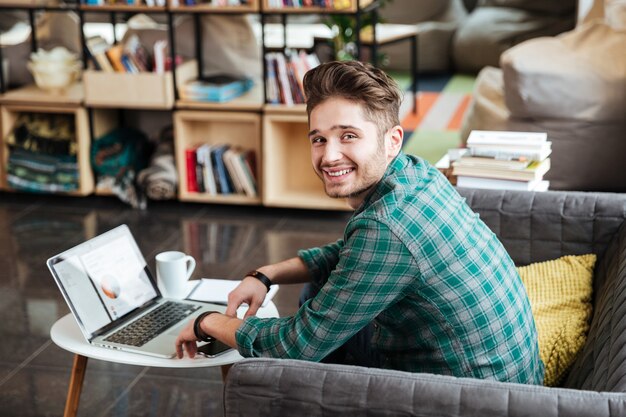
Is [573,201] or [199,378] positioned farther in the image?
[199,378]

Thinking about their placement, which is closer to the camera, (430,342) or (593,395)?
(593,395)

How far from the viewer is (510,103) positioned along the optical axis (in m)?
4.25

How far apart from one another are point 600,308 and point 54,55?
3661mm

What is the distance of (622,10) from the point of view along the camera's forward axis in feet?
14.6

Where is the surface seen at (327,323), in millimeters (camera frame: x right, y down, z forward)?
(27, 216, 1680)

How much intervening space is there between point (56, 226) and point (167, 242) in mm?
659

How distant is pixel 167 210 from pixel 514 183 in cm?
246

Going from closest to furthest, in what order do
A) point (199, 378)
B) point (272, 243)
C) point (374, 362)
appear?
point (374, 362) < point (199, 378) < point (272, 243)

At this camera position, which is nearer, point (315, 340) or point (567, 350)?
point (315, 340)

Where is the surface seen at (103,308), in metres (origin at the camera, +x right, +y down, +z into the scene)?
(-0.51, 0.24, 2.18)

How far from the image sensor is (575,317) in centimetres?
228

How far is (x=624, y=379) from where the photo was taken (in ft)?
4.89

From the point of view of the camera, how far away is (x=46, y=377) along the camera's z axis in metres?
3.01

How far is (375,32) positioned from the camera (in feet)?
15.3

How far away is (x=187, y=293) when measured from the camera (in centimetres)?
244

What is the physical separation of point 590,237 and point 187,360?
118 cm

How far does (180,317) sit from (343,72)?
0.82 meters

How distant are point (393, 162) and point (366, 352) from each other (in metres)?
0.57

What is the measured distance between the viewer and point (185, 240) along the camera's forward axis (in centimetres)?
436

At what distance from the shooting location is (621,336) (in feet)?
5.61

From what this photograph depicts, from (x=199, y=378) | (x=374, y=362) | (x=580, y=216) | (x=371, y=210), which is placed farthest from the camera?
(x=199, y=378)

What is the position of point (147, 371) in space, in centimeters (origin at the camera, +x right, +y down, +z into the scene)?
(-57, 56, 307)
